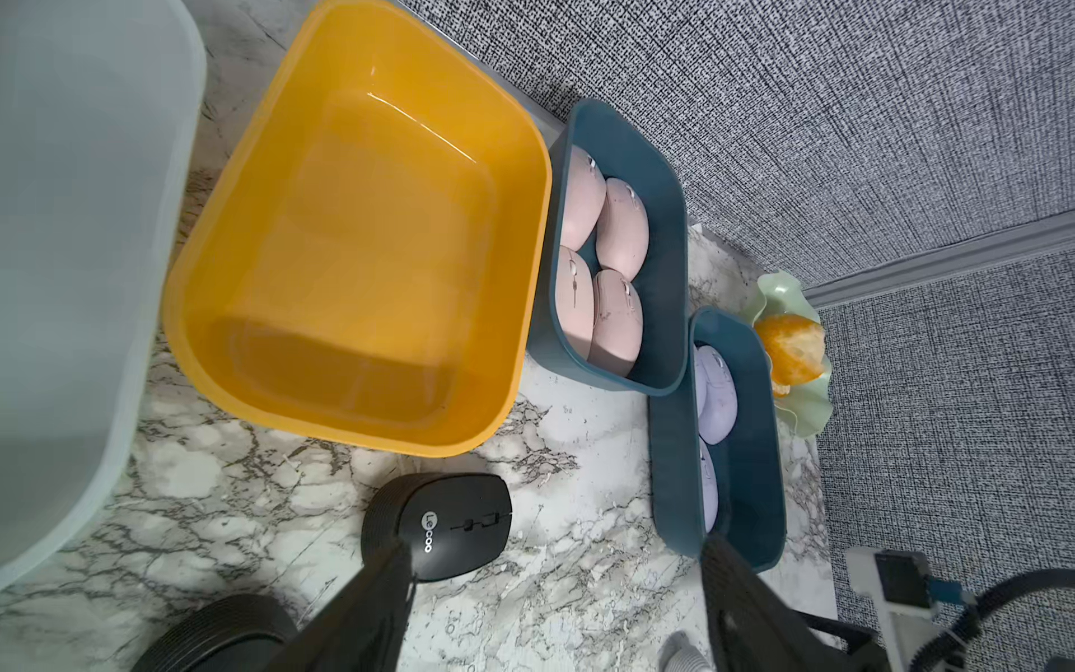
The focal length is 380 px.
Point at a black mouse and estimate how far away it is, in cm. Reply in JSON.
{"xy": [445, 512], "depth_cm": 22.3}
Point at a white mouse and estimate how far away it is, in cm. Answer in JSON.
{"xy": [718, 414], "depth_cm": 40.8}
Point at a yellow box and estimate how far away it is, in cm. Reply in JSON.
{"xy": [349, 292], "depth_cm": 23.8}
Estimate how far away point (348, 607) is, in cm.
7.1
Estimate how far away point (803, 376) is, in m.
0.487
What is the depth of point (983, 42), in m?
0.336
